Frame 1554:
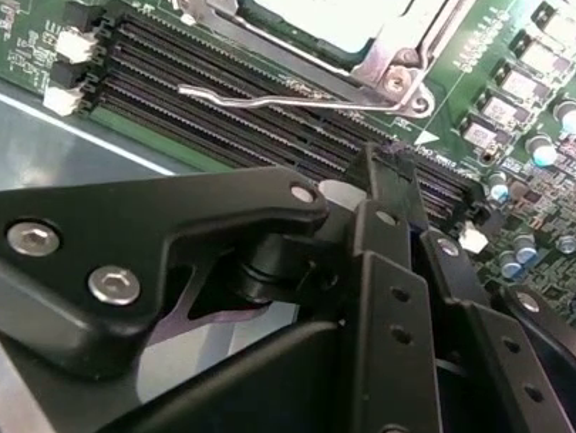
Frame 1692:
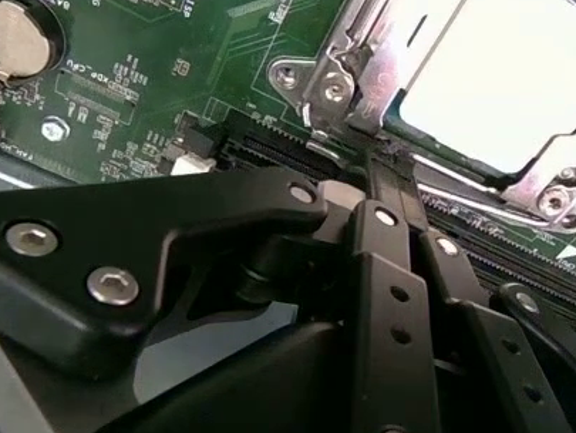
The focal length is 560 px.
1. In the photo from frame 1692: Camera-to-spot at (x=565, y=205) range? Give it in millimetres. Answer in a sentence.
From where the picture was taken, the spot at (x=565, y=205) is about 153mm away.
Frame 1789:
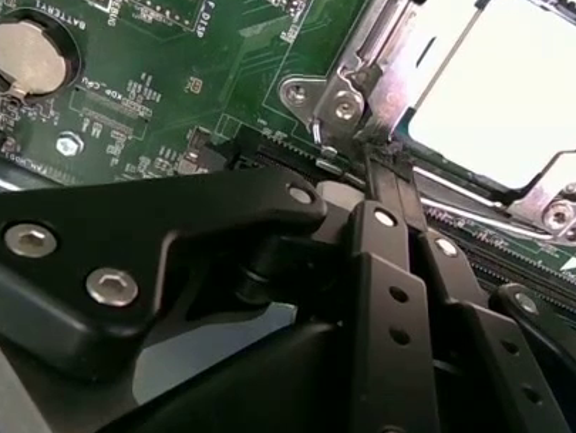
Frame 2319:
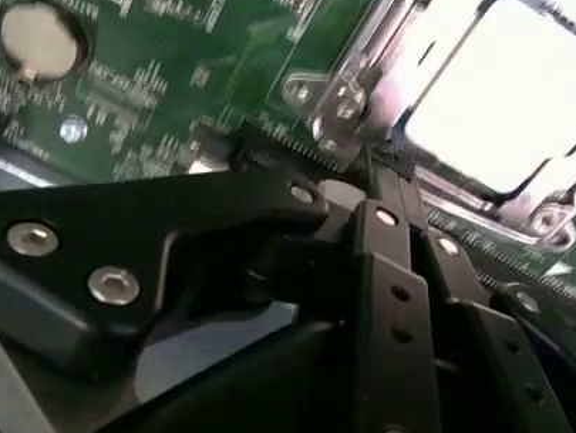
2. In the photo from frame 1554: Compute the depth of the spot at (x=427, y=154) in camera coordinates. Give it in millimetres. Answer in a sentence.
The camera sees the spot at (x=427, y=154) at a depth of 199mm.
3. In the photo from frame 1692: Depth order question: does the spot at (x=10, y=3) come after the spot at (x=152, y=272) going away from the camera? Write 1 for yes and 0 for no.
1
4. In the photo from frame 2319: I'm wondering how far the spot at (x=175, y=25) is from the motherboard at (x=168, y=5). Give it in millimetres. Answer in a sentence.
The motherboard at (x=168, y=5) and the spot at (x=175, y=25) sit about 5mm from each other.
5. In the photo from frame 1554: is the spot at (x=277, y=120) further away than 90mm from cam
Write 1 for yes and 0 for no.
1
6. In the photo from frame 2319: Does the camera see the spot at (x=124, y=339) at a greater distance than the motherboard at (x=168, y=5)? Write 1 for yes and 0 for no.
0
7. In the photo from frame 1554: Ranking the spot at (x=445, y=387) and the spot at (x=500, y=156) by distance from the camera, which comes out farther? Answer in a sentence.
Comparing the spot at (x=500, y=156) and the spot at (x=445, y=387), the more distant object is the spot at (x=500, y=156).
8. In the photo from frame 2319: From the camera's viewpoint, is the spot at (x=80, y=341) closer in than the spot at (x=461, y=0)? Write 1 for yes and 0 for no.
1
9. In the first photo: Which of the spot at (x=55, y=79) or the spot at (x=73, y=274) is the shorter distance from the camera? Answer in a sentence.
In the depth comparison of the spot at (x=55, y=79) and the spot at (x=73, y=274), the closer one is the spot at (x=73, y=274).
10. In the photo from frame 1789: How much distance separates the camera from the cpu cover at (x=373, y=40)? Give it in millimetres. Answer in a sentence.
The estimated depth of the cpu cover at (x=373, y=40) from the camera is 134mm.
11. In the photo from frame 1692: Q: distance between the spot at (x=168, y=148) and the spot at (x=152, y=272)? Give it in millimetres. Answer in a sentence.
The spot at (x=168, y=148) and the spot at (x=152, y=272) sit about 92mm from each other.
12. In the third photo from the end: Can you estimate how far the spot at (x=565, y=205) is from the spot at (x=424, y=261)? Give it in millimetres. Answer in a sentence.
The distance from the spot at (x=424, y=261) to the spot at (x=565, y=205) is 64mm.
